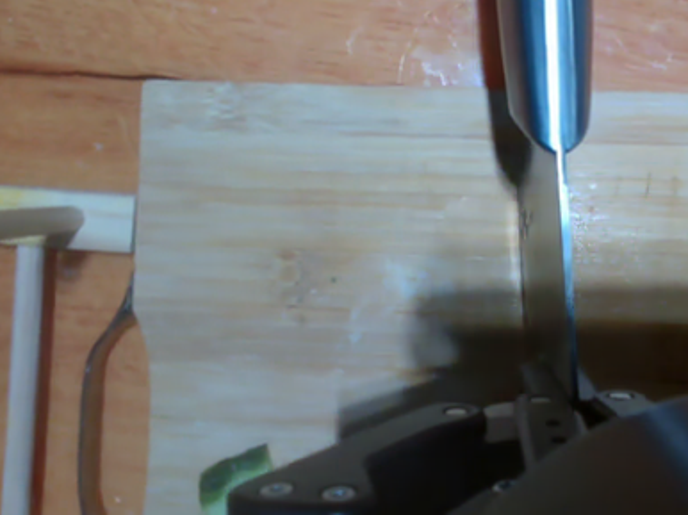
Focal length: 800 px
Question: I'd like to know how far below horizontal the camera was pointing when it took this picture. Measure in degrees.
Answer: 79 deg

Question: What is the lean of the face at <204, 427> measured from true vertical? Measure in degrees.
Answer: 90 deg

